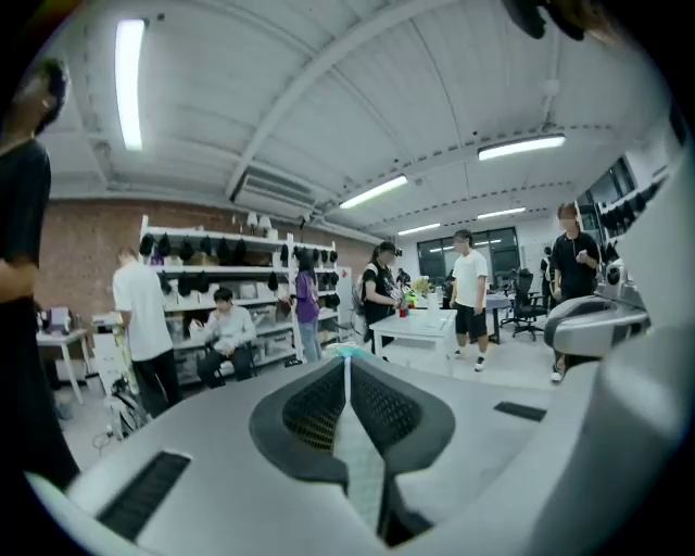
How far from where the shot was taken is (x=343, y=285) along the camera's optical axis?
3.474 metres

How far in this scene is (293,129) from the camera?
147.2cm

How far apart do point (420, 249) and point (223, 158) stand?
21.047 ft

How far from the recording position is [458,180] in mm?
2543

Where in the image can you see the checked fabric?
[362, 469]

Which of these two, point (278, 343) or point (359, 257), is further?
point (359, 257)

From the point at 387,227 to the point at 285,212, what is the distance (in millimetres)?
3077

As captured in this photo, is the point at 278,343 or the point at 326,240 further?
the point at 326,240

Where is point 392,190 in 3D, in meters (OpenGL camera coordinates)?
(0.963, 1.810, -3.068)

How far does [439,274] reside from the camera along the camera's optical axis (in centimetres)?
569.5

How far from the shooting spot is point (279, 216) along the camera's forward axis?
9.806 feet

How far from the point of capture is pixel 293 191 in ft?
8.070

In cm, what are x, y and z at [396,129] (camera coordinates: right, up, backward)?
(62.5, 181.7, -154.6)

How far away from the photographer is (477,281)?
162.6 centimetres

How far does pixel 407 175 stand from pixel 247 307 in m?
3.173

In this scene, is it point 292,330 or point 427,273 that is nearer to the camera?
point 292,330

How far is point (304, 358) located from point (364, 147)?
129.62 inches

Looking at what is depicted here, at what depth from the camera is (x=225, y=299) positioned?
1.450 m
